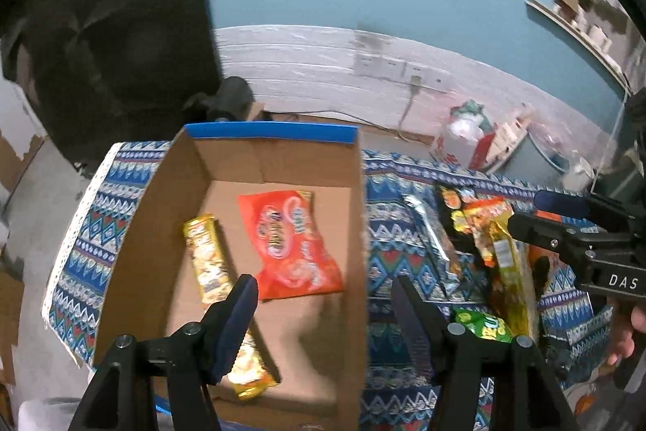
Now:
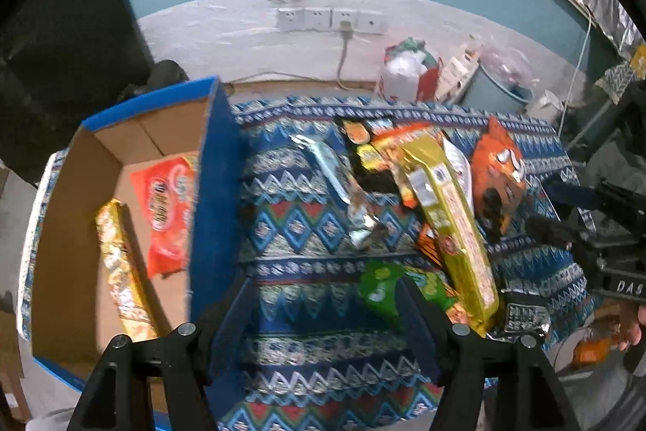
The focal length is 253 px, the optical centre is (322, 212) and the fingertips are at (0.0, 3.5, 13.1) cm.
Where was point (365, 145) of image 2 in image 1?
[457, 211]
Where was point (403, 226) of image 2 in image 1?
[474, 280]
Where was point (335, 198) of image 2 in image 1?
[431, 253]
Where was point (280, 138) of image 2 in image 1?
[388, 191]
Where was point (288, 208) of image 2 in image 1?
[398, 257]
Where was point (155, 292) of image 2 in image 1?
[254, 316]
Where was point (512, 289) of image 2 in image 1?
[550, 335]
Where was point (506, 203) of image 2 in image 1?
[552, 269]
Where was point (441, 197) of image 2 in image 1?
[516, 262]
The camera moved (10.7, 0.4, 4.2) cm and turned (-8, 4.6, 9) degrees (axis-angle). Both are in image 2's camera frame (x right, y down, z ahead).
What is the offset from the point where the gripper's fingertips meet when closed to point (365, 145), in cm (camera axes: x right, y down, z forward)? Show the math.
Same point in image 1: (457, 211)
Lens distortion: too large to triangulate
Depth by eye ~ 28.4 cm
Right of the camera ~ 5.0 cm
Down from the camera ~ -7.9 cm
Offset = (right, down, depth) - fingertips = (5.0, -7.9, 28.4) - (0.0, 3.5, 13.1) = (5.0, -11.4, 15.3) cm
Between the fingers? no
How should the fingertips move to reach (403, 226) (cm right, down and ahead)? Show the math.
Same point in image 1: (474, 280)
Lens distortion: too large to triangulate
Depth by eye ~ 28.5 cm
Right of the camera ~ 9.4 cm
Down from the camera ~ 1.6 cm
Offset = (right, down, depth) - fingertips = (9.4, 1.6, 28.5) - (0.0, 3.5, 13.1) = (9.4, -1.9, 15.4) cm
Between the fingers? no
